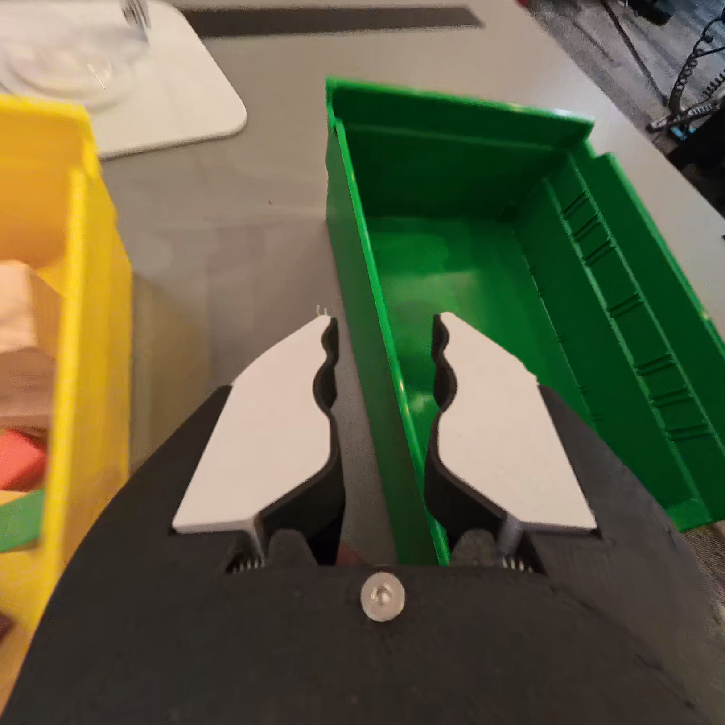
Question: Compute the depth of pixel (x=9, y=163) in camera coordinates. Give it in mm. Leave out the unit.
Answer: 170

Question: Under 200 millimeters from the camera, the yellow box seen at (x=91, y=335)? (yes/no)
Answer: yes

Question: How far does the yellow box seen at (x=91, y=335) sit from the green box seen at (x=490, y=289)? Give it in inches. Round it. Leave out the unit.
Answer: 11

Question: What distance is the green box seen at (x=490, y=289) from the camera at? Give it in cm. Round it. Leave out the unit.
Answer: 31

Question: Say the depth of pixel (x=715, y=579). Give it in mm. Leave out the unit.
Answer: 1028

